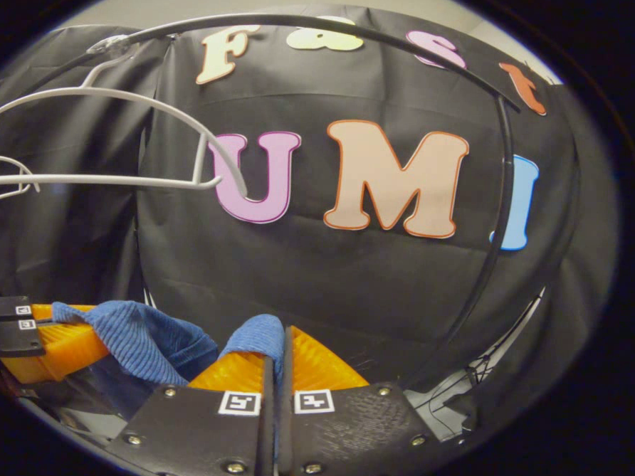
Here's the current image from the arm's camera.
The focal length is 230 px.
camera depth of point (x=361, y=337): 24.4 in
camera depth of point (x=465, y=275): 20.6 in
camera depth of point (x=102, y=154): 16.6 in
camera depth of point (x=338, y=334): 24.7 in
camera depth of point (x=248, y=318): 26.3 in
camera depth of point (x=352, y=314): 23.8 in
